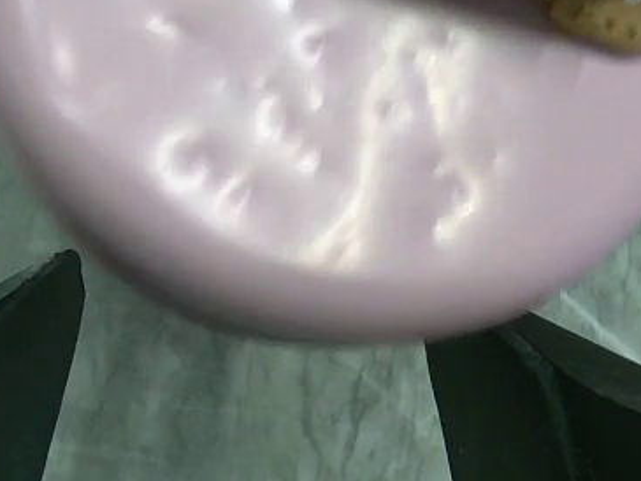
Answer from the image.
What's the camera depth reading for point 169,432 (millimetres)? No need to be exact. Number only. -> 239
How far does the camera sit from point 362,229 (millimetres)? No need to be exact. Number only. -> 77
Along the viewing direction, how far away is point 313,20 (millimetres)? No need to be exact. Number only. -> 75
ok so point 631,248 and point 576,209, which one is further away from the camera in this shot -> point 631,248
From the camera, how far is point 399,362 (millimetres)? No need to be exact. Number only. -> 262
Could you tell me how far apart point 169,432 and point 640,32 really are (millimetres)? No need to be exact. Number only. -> 200
